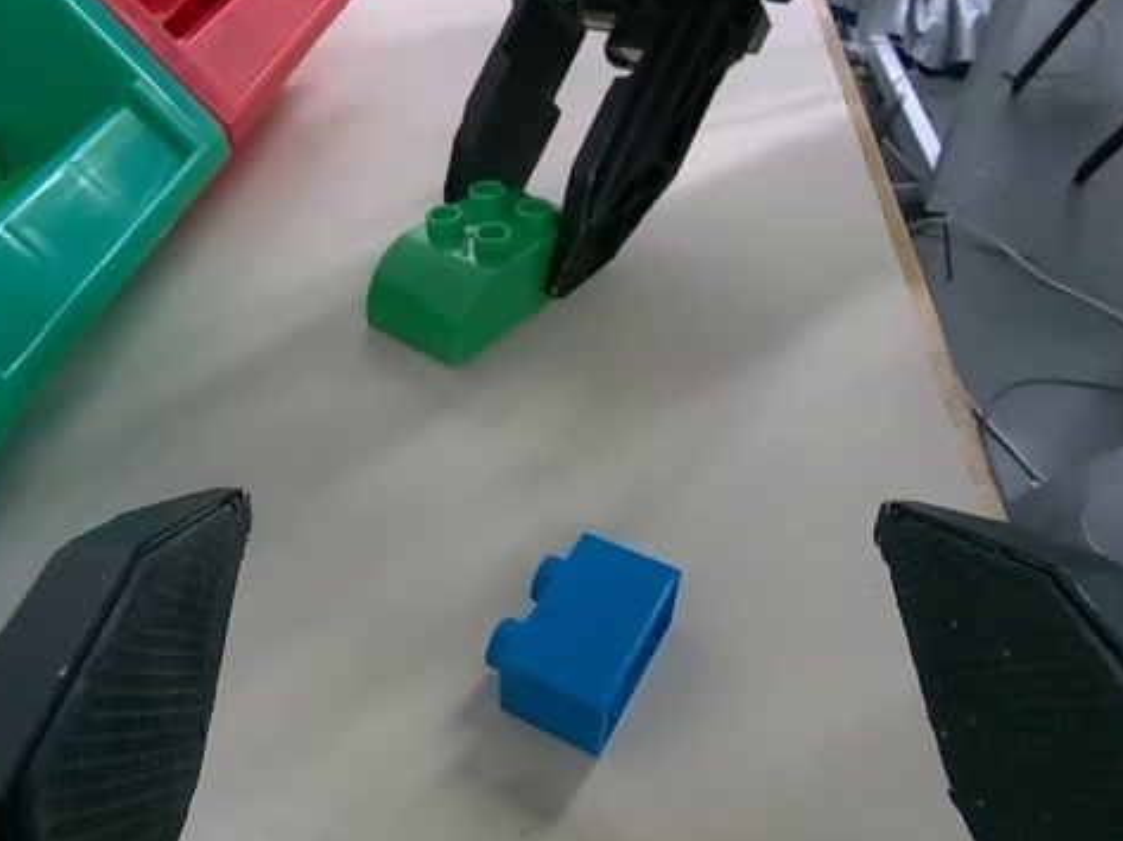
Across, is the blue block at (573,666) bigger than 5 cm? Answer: No
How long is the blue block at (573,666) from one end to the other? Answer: 3.7 cm
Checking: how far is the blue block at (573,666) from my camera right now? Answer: 16.0 cm
